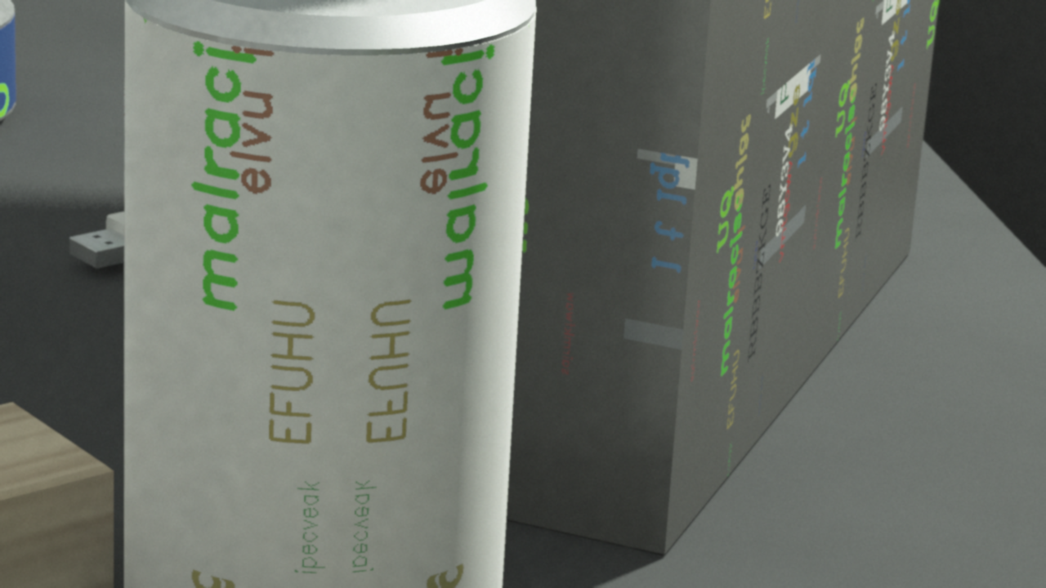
I'd like to know which is nearer the camera: the spot at pixel (198, 425) or the spot at pixel (720, 389).

spot at pixel (198, 425)

In this photo, does the spot at pixel (671, 569) lie less than 9.5 inches from the point the shot was taken from? Return a boolean.

False

From the viewpoint of this shot, is the spot at pixel (371, 393) under 24 inches away? Return a boolean.

True

Where along the depth axis is the spot at pixel (201, 111), counting from the camera (inches)? Round it. Digits only.

16

How far away from the viewer does the spot at pixel (413, 259) sit (inches)? Round it. Digits only.

16

what depth is the spot at pixel (835, 31) at
Report lengths in inches. Round it. Digits only.

22

